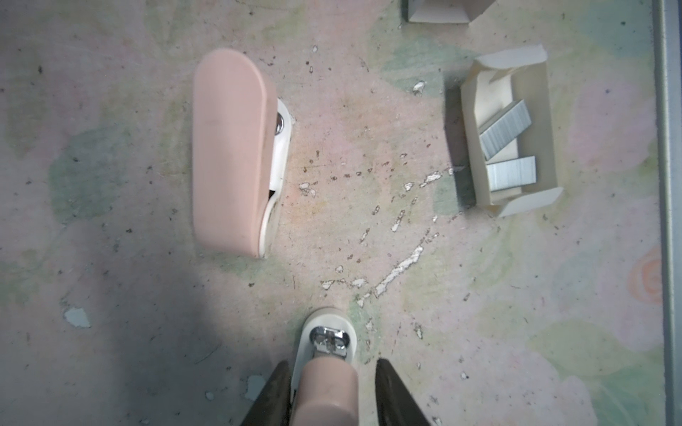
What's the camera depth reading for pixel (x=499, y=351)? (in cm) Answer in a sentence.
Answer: I'd say 13.0 cm.
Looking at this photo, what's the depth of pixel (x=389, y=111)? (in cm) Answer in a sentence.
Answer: Pixel (x=389, y=111) sits about 11.4 cm away.
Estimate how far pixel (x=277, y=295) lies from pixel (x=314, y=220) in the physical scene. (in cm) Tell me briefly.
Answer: Approximately 4.0 cm.
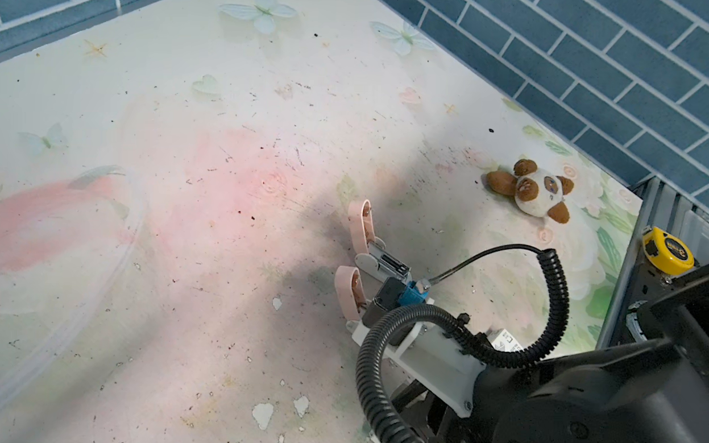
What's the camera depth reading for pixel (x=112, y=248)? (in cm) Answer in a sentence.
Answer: I'd say 33.6 cm.
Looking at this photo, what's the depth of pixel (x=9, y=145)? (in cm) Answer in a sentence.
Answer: Pixel (x=9, y=145) sits about 35.6 cm away.
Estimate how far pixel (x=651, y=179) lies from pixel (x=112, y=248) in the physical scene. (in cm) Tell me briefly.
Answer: Approximately 81.6 cm.
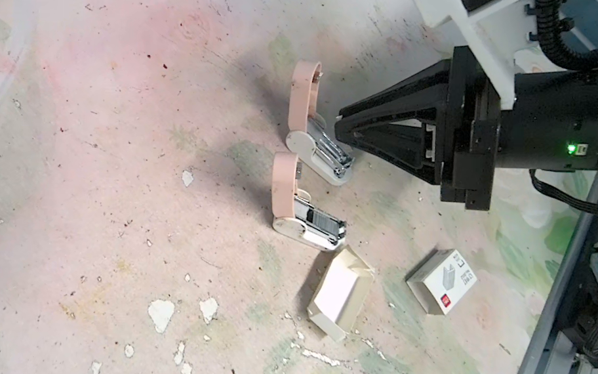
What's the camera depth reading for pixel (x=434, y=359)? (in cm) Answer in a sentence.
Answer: I'd say 40.2 cm.
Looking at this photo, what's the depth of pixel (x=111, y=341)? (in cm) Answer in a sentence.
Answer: Pixel (x=111, y=341) sits about 26.0 cm away.
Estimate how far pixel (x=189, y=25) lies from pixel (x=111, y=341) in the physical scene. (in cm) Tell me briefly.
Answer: Approximately 26.3 cm.
